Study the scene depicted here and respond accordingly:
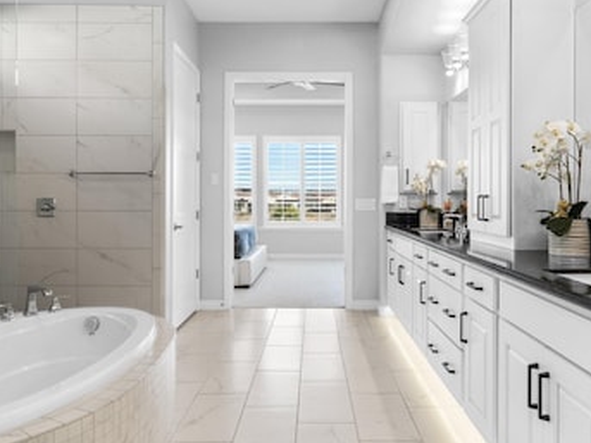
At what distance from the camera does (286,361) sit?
11.3ft

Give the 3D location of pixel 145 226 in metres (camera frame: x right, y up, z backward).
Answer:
(-1.12, -0.03, -3.88)

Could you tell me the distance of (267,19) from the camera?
15.9 feet

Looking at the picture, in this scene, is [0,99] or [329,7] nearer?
[0,99]

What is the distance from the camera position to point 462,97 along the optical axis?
417 centimetres

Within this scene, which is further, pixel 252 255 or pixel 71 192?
pixel 252 255

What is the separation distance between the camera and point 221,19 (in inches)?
190

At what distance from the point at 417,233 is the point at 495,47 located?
153 centimetres

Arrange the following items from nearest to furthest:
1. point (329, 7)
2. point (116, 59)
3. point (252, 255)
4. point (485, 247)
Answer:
point (485, 247), point (116, 59), point (329, 7), point (252, 255)

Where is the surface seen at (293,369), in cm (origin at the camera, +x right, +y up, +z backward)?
(-1, -94, -327)

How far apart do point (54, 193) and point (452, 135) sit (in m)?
3.23

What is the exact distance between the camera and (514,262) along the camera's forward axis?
1.96 metres

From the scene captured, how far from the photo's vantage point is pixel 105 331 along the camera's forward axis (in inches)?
109

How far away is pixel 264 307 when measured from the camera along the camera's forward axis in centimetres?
506

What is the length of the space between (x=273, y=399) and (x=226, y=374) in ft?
1.61

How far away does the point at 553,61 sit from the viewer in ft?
7.74

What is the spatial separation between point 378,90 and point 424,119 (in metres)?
0.56

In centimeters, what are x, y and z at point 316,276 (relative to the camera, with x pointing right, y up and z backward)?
(29, -75, -706)

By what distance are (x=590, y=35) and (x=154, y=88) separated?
2868 mm

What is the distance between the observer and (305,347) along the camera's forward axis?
376cm

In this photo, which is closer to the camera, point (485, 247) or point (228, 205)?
point (485, 247)

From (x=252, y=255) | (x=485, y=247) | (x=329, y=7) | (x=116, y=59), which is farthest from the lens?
(x=252, y=255)

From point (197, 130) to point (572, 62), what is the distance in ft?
11.0
